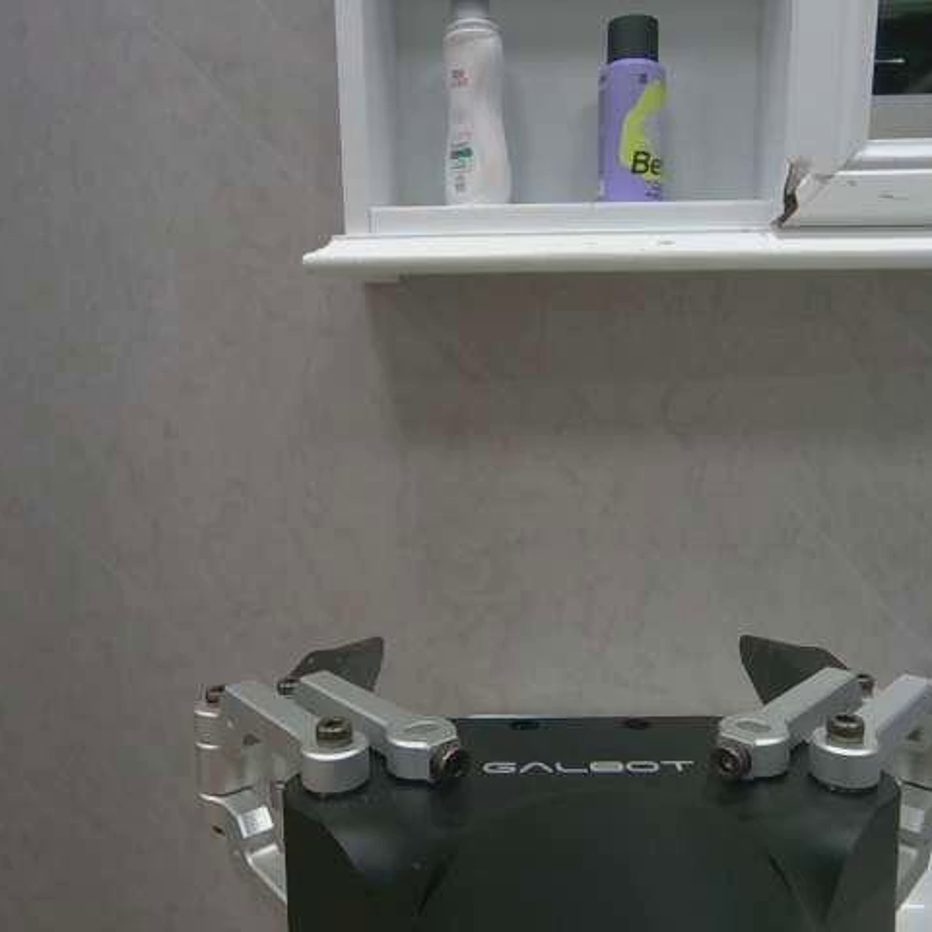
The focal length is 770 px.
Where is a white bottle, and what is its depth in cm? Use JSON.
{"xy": [478, 169], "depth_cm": 51.2}
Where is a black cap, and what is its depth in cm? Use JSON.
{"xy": [630, 33], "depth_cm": 49.4}
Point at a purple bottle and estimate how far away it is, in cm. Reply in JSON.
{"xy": [630, 86], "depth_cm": 49.7}
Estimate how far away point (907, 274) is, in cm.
56.8
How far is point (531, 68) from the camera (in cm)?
56.5
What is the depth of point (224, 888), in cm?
73.5
